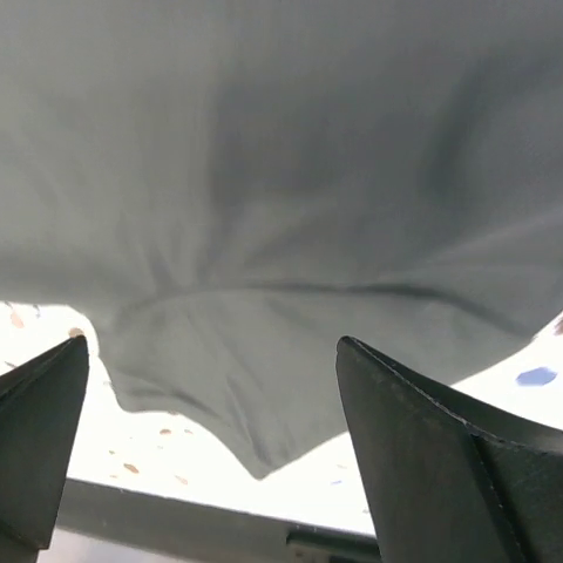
### Depth reading at the grey cloth at pixel (249,182), in mm? Just the number.
169

### Test item: indicate whether the grey cloth at pixel (249,182) is located left or right of the gripper.
right

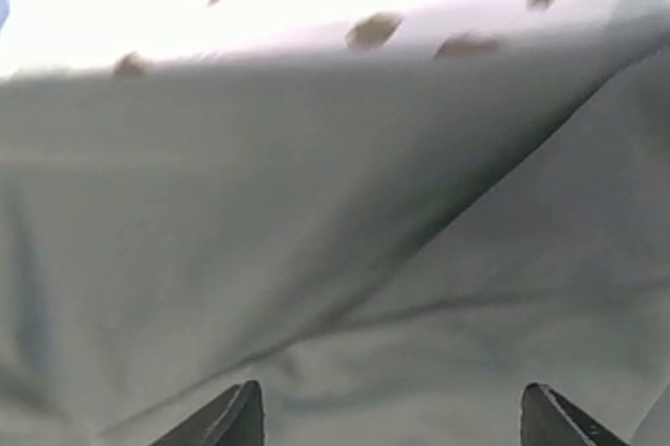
### Depth reading at the grey cloth at pixel (2,279), in mm? Just the number.
223

### Test item: indicate whether the grey cloth at pixel (2,279) is located left or right of the gripper.
left

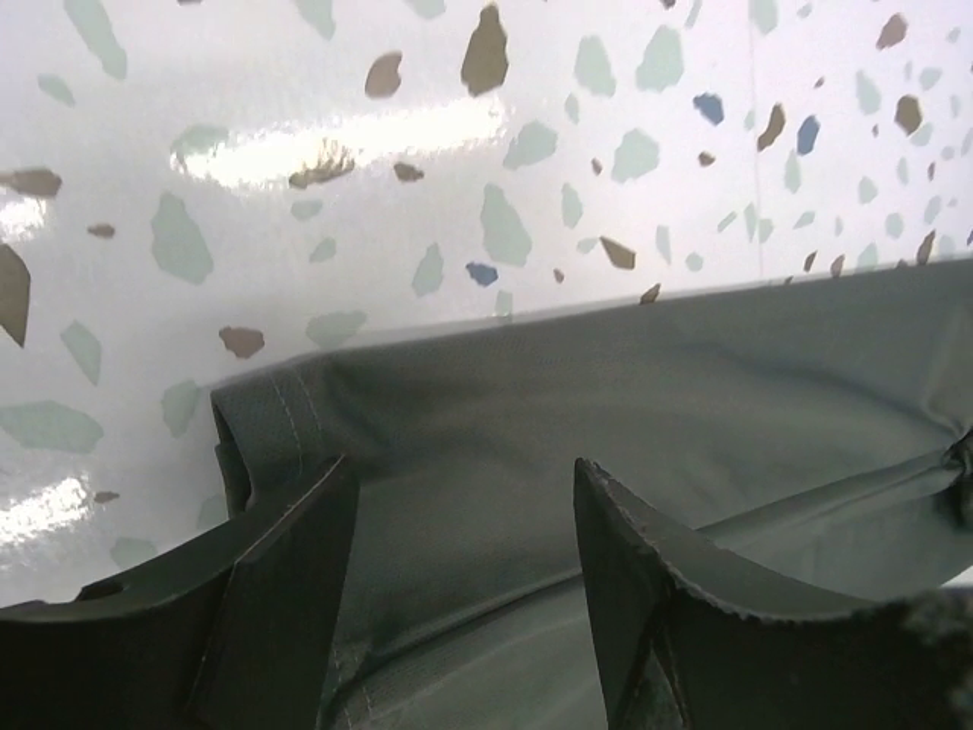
### Depth reading at the grey cloth at pixel (788,418), in mm? Just the number.
266

### Test item: indicate whether the grey cloth at pixel (788,418) is located left or right of the gripper.
right

